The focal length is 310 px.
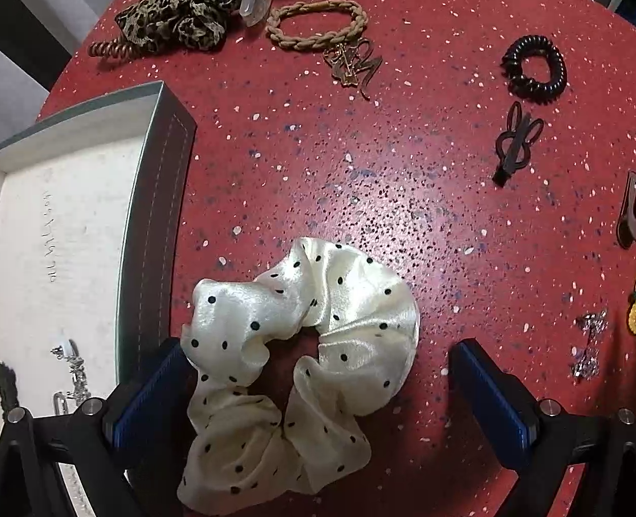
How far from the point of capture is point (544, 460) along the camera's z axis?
46mm

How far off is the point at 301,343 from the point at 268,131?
0.10 m

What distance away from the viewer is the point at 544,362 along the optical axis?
107 millimetres

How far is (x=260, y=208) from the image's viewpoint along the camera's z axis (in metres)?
0.13

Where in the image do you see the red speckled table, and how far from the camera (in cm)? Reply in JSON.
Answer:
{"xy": [368, 187], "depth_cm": 12.8}

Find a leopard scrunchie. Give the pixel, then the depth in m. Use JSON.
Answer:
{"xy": [185, 9], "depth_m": 0.133}

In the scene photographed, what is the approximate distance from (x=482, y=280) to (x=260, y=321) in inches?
3.51

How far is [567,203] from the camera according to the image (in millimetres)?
118

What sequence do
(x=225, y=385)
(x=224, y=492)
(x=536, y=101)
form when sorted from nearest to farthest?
(x=224, y=492) < (x=225, y=385) < (x=536, y=101)

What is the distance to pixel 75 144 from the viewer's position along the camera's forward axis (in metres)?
0.14

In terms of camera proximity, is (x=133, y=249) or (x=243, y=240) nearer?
(x=133, y=249)

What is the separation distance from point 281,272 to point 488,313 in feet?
0.28

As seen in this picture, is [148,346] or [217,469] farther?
[148,346]

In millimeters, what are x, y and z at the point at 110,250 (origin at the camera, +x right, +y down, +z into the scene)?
(-102, -3, 131)

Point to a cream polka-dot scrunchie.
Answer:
(297, 360)

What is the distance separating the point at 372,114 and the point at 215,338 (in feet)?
0.38

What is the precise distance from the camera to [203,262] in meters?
0.13

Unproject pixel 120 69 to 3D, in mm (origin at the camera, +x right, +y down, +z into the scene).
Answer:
(-143, -134, 162)

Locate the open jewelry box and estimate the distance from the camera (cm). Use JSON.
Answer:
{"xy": [63, 258], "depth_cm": 13.3}

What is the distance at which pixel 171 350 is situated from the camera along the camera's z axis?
98 mm

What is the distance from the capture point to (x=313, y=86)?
0.14 m
